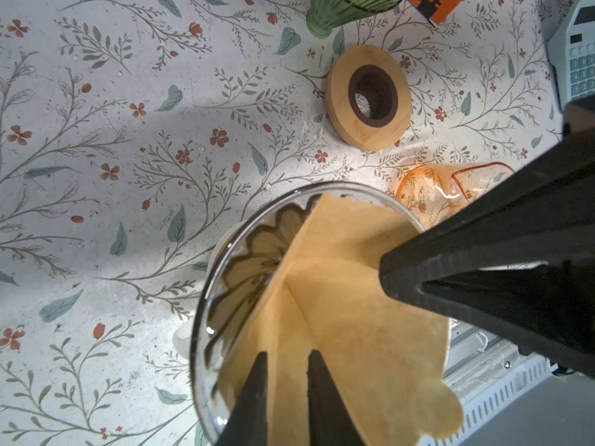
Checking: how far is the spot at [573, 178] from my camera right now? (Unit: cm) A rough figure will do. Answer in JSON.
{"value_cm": 8}
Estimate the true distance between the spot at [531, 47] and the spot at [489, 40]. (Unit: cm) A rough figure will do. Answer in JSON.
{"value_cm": 9}
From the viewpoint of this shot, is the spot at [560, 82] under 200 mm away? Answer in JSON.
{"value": false}
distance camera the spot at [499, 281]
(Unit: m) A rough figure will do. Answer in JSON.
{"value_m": 0.10}
